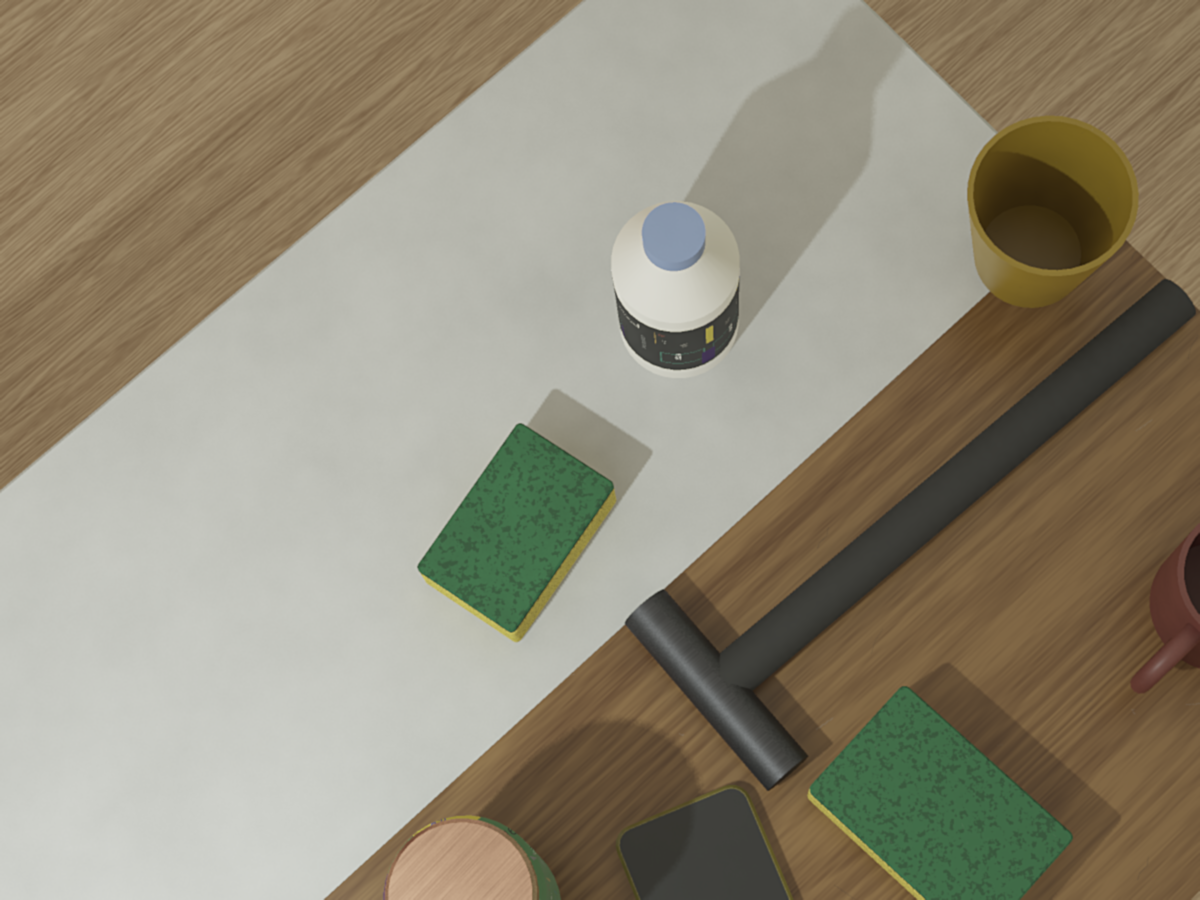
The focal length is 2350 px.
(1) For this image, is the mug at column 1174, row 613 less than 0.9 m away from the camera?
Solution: No
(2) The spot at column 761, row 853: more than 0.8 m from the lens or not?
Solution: Yes
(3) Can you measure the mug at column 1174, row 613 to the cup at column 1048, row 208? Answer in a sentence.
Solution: In the real scene, the mug at column 1174, row 613 and the cup at column 1048, row 208 are separated by 0.23 m, point to point.
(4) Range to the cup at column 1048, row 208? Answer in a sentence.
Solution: From the viewpoint of this photo, the cup at column 1048, row 208 is 1.24 m away.
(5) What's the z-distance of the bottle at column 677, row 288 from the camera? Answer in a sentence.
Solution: Seen from the camera, the bottle at column 677, row 288 lies at a depth of 1.12 m.
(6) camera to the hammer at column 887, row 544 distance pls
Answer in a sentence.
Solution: Along the camera's viewing axis, the hammer at column 887, row 544 is 1.17 m out.
